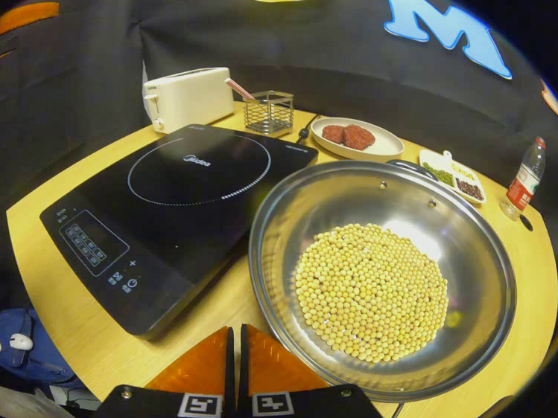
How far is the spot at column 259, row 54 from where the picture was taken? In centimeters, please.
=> 60 centimeters or so.
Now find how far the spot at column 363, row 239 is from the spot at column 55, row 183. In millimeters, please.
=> Straight line: 582 millimeters.
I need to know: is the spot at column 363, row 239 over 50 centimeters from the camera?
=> No
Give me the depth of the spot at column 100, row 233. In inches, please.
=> Somewhere near 8 inches.
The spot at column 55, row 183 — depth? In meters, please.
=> 0.34 meters.
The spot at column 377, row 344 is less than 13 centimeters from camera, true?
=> No
